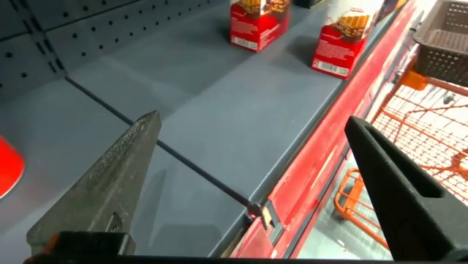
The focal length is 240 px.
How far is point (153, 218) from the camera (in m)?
0.169
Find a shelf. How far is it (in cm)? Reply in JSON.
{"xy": [219, 103], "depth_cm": 25.1}
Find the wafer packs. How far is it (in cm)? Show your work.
Pixel: (344, 40)
Opposite edges: (322, 26), (366, 40)
Size in pixels = √((366 − 322)² + (40 − 26)²) = 46 px
Real size ≈ 5.2 cm
Distance from the camera = focal length × real size / size in pixels = 240 × 5.2 / 46 = 27.1 cm
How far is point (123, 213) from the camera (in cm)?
8.5
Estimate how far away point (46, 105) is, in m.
0.248
